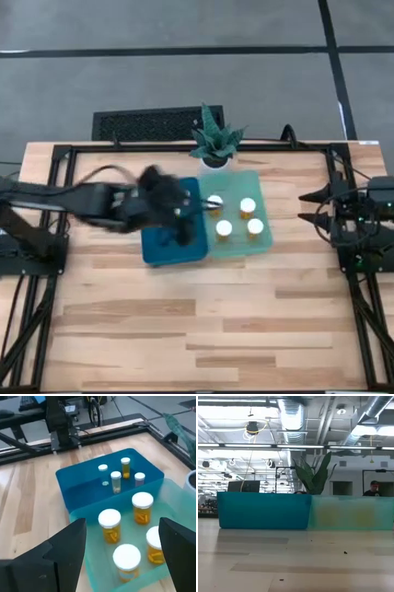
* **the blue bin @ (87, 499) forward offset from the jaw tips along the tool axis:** 37.5 cm
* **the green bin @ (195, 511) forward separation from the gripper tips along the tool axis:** 24.7 cm
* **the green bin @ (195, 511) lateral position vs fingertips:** right by 18.5 cm
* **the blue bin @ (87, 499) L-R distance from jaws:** left by 6.2 cm
